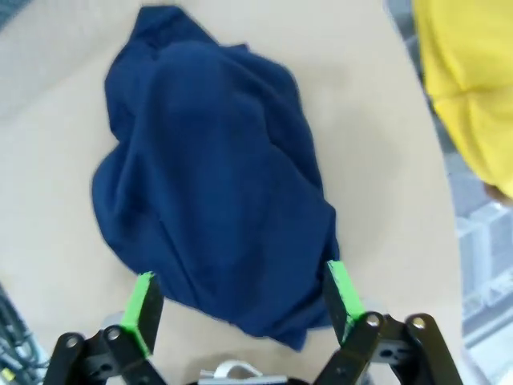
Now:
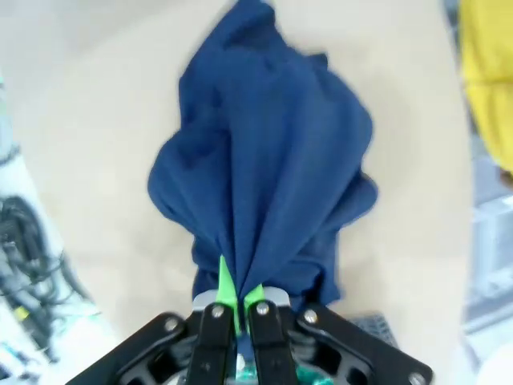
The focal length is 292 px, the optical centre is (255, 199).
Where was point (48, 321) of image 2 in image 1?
[33, 382]
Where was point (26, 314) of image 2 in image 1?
[12, 375]
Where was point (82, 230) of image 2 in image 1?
[36, 306]
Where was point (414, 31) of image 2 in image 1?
[359, 47]
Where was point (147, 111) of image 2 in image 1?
[68, 184]
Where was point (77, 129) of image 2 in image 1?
[12, 205]
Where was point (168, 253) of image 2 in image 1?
hidden
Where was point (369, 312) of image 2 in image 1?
hidden
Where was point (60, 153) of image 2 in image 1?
[2, 229]
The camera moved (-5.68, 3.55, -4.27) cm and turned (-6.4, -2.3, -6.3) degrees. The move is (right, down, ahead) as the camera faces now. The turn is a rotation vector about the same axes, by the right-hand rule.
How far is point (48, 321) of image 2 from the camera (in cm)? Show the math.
Match in image 1: (33, 382)
Lens distortion: too large to triangulate
Depth by eye ≈ 65.2 cm
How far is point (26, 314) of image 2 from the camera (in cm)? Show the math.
Match in image 1: (12, 375)
Lens distortion: too large to triangulate
Depth by eye ≈ 67.6 cm
